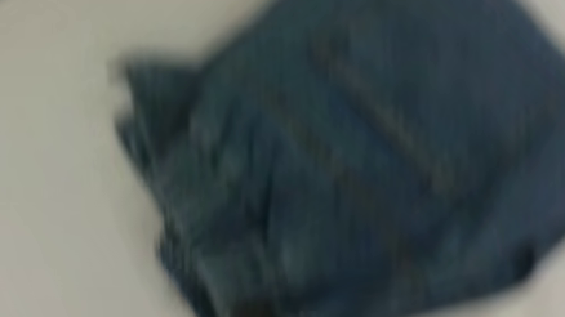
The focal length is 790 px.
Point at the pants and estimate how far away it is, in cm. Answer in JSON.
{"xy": [359, 152], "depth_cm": 46.0}
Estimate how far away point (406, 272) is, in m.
0.440
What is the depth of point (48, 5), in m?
0.545
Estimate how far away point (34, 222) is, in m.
0.515
